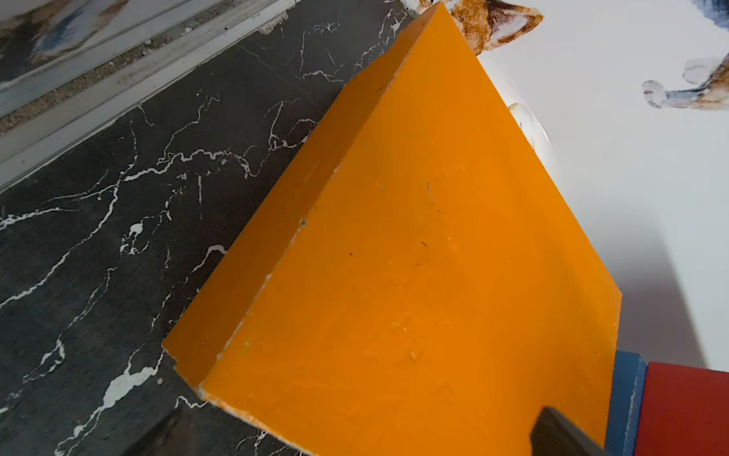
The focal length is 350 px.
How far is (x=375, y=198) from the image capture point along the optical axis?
17.9 cm

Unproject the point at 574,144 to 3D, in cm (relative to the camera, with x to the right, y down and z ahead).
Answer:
(26.1, -9.8, 43.2)

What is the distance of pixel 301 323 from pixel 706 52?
1.372 ft

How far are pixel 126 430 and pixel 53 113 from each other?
7.68 inches

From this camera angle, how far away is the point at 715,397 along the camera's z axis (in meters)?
0.340

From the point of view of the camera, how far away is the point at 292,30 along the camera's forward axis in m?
0.294

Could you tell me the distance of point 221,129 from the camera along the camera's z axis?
0.251 meters

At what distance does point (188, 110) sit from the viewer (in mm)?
239

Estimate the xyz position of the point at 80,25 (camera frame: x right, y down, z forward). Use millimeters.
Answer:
(-177, -118, 218)

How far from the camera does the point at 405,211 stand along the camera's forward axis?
0.191 meters

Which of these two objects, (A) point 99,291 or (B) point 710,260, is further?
(B) point 710,260

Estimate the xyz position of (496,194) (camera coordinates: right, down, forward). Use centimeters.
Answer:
(9.4, -2.2, 24.7)

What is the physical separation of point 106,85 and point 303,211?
20.1cm

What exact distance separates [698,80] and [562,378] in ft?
0.970

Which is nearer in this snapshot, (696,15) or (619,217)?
(696,15)

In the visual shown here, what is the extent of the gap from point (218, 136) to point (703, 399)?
503mm

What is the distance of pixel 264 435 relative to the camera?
24.5cm

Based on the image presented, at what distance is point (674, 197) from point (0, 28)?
1.960 ft

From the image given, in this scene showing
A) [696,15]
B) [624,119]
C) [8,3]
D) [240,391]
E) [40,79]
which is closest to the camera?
[240,391]

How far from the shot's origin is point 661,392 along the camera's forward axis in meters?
0.364

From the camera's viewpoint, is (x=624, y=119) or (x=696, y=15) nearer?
(x=696, y=15)

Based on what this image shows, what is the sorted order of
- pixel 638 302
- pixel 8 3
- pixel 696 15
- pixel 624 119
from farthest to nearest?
pixel 638 302 > pixel 624 119 > pixel 696 15 > pixel 8 3

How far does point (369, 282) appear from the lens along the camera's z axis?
17.2cm
